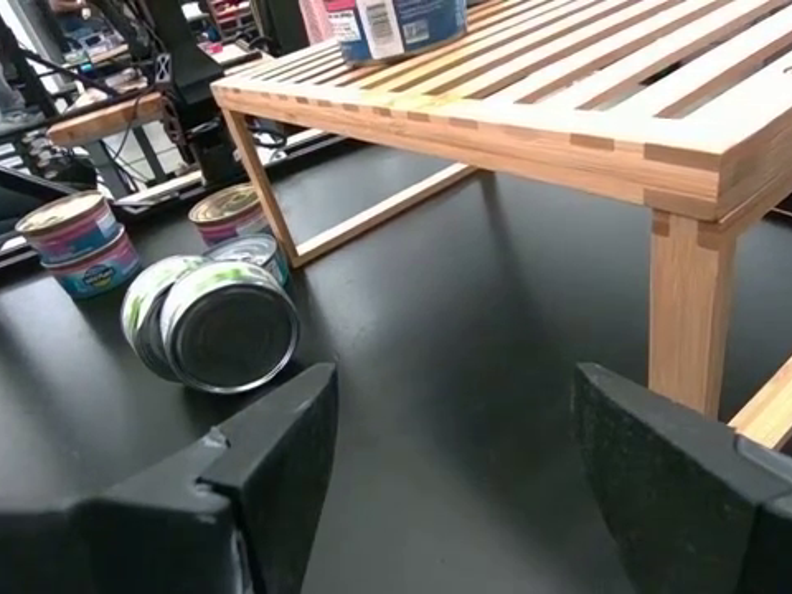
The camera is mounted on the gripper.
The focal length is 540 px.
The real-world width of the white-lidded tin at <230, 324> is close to 0.082 metres.
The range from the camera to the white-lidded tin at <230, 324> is 0.338 metres.
